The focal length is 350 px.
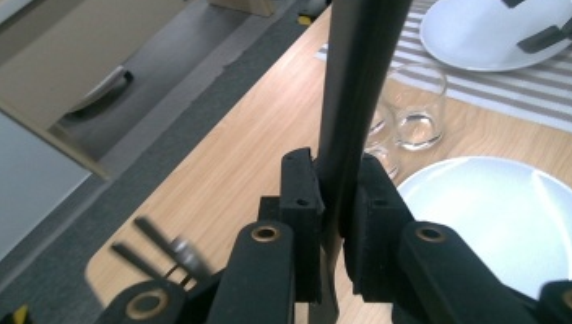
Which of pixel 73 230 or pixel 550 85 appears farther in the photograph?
pixel 73 230

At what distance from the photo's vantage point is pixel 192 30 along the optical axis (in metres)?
2.060

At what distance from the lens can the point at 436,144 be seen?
434 mm

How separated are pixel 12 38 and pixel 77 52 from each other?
0.200 m

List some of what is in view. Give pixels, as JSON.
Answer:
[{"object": "dark flat utensil handle", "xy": [361, 83]}]

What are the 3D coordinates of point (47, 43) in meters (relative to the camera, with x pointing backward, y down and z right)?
(-1.235, -0.419, -0.840)

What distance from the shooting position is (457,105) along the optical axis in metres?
0.454

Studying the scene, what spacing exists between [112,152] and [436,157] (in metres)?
1.596

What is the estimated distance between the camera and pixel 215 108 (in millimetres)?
1588

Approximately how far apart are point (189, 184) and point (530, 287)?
0.441 m

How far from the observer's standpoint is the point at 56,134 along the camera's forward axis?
1.485m

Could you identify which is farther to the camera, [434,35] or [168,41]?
[168,41]

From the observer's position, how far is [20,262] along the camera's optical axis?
1.437 metres

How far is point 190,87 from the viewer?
1.746 metres

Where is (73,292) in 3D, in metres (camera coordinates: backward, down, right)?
(-1.287, 0.474, -0.772)

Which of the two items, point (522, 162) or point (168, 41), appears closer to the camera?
point (522, 162)

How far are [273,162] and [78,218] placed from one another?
52.21 inches

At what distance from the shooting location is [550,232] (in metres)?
0.330
